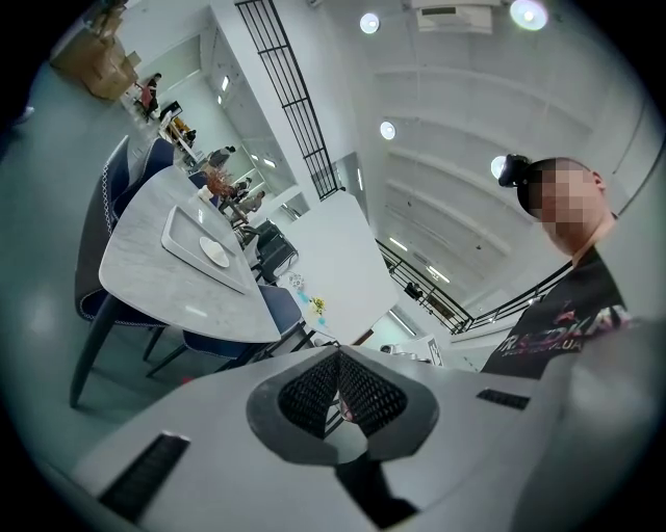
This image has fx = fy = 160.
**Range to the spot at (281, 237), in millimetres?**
It's about 3511 millimetres away.

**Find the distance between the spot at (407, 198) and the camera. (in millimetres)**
I'd estimate 5130 millimetres.

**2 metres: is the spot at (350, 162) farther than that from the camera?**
yes

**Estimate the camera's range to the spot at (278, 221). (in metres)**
The spot at (278, 221) sits about 4.911 metres away.

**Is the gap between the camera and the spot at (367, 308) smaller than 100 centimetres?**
no

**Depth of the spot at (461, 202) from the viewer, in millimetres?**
The spot at (461, 202) sits about 3602 millimetres away.

